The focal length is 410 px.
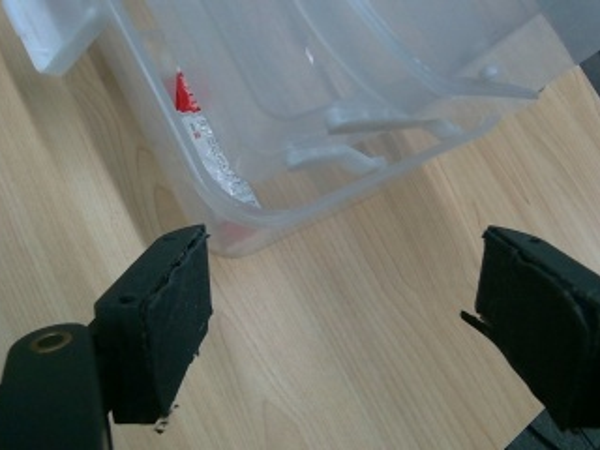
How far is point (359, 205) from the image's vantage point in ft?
0.992

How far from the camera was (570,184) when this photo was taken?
1.251 feet

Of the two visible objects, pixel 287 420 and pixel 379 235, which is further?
pixel 379 235

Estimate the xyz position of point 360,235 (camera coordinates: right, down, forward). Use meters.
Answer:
(0.044, 0.007, 0.295)

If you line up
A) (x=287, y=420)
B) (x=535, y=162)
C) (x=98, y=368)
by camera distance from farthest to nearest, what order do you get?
1. (x=535, y=162)
2. (x=287, y=420)
3. (x=98, y=368)

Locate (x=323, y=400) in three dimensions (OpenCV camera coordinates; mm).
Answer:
(15, 109, 253)

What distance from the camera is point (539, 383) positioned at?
0.249 feet

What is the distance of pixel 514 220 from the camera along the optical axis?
346mm

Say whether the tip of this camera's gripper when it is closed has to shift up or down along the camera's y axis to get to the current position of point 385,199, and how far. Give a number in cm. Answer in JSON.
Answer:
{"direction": "up", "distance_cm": 2.6}

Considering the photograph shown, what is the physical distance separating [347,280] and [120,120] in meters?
0.183

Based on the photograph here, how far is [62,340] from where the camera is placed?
0.066 meters

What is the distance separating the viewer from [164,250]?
0.285 feet

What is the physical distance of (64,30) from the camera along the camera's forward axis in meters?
0.198

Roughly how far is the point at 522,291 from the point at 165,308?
0.069 metres

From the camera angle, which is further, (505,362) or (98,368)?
(505,362)

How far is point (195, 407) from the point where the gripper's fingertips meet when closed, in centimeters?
16.7

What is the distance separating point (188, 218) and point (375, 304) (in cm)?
13.9

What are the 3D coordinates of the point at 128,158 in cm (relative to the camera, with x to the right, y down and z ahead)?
(-10.8, -4.2, 26.0)

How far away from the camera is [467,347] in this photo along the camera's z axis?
0.296m

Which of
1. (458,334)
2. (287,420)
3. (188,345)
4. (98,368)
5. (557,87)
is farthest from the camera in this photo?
(557,87)

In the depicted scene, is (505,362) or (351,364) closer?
(351,364)

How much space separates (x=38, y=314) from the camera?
219 millimetres

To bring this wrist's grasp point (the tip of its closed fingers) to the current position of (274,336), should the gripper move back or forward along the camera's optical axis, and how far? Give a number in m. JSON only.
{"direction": "forward", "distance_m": 0.143}

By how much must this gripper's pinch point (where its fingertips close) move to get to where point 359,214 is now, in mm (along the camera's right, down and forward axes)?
(32, -14, 188)

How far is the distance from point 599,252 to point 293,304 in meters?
0.299

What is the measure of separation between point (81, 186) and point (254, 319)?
0.430 feet

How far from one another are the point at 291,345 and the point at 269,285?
40mm
